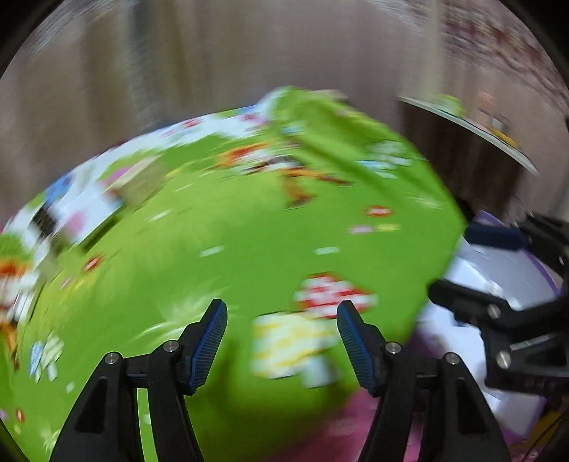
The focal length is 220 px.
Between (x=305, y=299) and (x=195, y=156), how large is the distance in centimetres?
39.1

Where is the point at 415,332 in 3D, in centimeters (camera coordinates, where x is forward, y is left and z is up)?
(15.1, -11.5, -7.5)

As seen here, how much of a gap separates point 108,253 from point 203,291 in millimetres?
171

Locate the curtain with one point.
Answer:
[249, 53]

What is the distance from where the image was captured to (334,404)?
124mm

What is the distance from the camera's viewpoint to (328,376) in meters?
0.139

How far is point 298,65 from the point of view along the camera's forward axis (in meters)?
0.489

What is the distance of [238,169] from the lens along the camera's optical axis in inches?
14.20

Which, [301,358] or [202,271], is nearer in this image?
[301,358]

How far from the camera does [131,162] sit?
399 millimetres

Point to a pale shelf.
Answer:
(473, 129)

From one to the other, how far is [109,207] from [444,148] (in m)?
1.724

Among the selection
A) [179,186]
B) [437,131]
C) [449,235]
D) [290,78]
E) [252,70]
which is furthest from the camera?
[437,131]

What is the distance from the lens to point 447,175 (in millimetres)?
1175

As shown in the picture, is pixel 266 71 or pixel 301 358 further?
pixel 266 71

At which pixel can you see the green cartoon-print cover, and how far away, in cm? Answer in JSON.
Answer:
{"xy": [227, 255], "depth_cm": 22.3}

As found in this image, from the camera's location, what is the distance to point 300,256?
8.65 inches

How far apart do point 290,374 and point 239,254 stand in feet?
0.419

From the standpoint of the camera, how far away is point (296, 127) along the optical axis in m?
0.409

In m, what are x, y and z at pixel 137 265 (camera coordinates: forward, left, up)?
(0.216, 0.167, -0.023)

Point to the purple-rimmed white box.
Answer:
(497,274)
